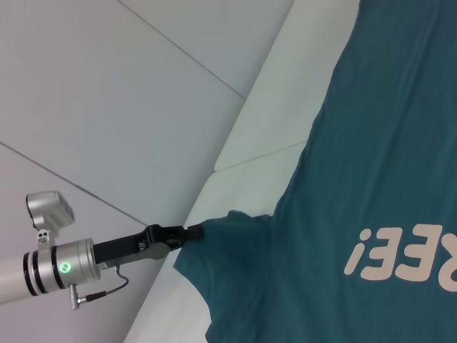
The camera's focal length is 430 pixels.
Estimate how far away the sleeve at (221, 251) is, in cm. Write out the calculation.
Actual span ≈ 8.3 cm
Opposite edges: (204, 237), (252, 276)
Apparent span = √((252 - 204)² + (276 - 237)²) = 62 px
Depth = focal length × actual span / apparent span = 430 × 8.3 / 62 = 57.6 cm
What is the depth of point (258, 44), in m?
1.059
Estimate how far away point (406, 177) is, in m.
0.440
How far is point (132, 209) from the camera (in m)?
0.927
